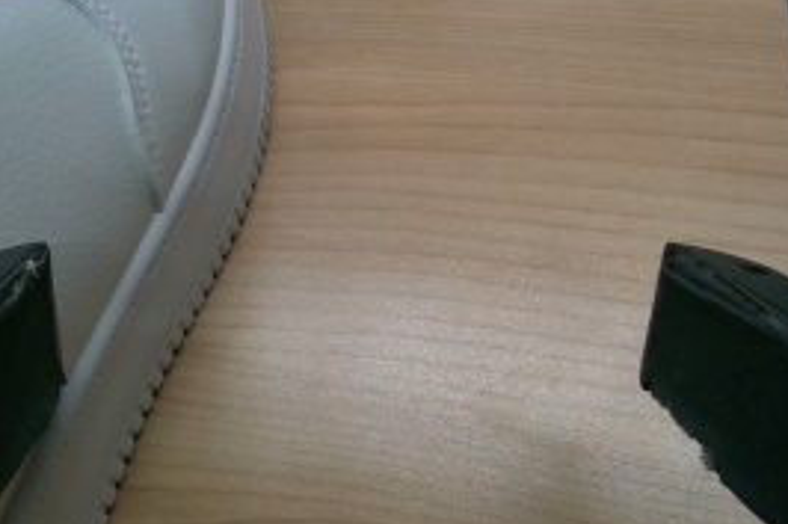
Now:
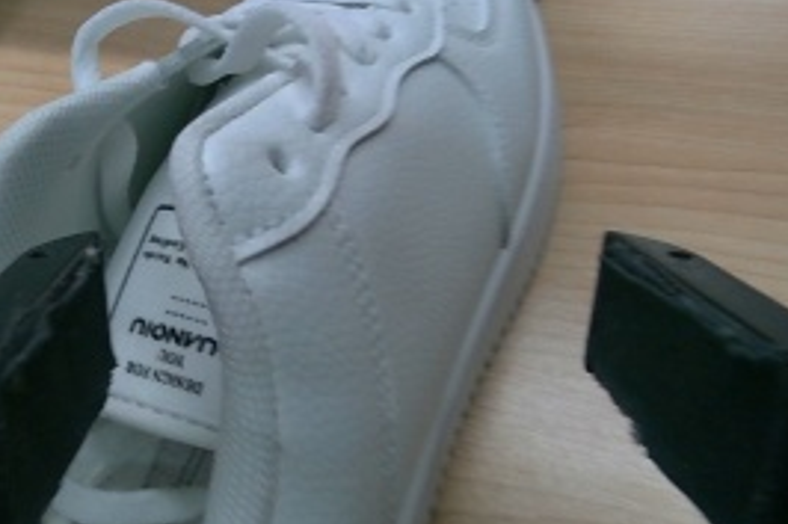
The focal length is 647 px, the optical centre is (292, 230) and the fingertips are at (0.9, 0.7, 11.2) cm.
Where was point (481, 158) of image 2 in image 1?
[102, 104]
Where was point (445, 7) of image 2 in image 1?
out of view
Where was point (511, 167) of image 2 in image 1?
[154, 114]
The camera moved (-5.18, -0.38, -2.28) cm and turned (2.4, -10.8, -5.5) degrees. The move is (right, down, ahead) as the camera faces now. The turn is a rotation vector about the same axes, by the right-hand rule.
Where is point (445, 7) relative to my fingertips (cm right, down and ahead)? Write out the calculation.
Same point in image 1: out of view, so can't triangulate
Estimated depth ~ 17.5 cm
Right of the camera = (x - centre x) * depth / focal length = (445 - 292) * 17.5 / 647 = 4.1 cm
Down from the camera = (y - centre y) * depth / focal length = (7 - 230) * 17.5 / 647 = -6.0 cm
From the fingertips = (right, down, depth) - fingertips = (4.1, -6.0, 17.5) - (0.9, 0.7, 11.2) = (3.2, -6.7, 6.3) cm
Between the fingers? no
